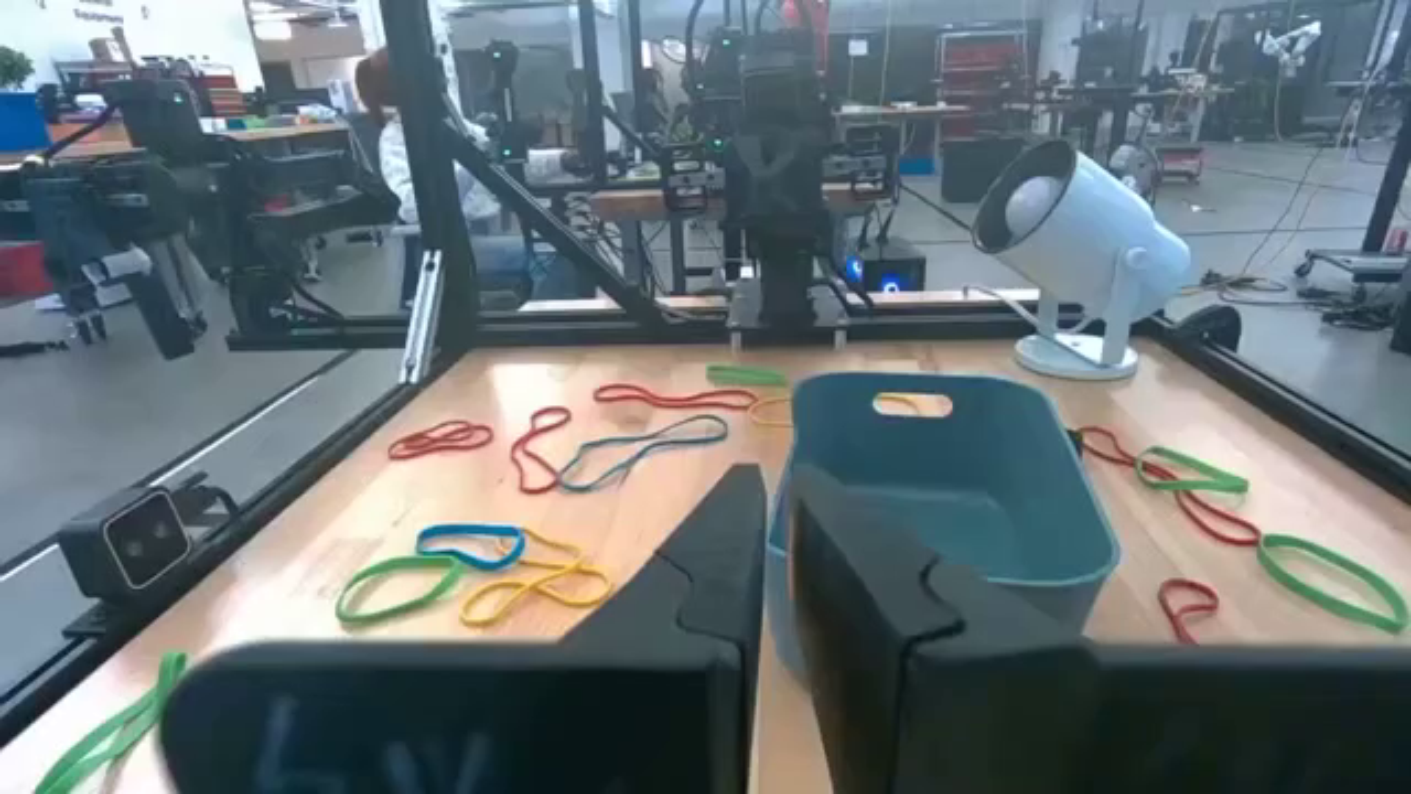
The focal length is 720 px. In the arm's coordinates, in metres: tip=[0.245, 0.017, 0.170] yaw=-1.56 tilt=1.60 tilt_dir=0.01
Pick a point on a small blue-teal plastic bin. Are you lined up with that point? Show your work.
Small blue-teal plastic bin: pixel (973, 477)
Going straight down, the gripper lands: below the picture
Offset right in the picture ≈ 0.147 m
Offset up in the picture ≈ 0.303 m
Picture right, in the arm's axes = (cos(yaw), sin(yaw)) = (cos(-1.56), sin(-1.56)) = (0.011, -1.000)
Picture up, in the arm's axes = (-sin(yaw), cos(yaw)) = (1.000, 0.011)
Move = offset right · picture right + offset up · picture up = 0.147 · (0.011, -1.000) + 0.303 · (1.000, 0.011) = (0.305, -0.144) m
New position = tip + move = (0.245, 0.017) + (0.305, -0.144) = (0.550, -0.127) m
Distance to move = √(0.305² + (-0.144)²) = 0.337 m
Lined up (within 0.02 m)? 0.337 ≥ 0.02, so no
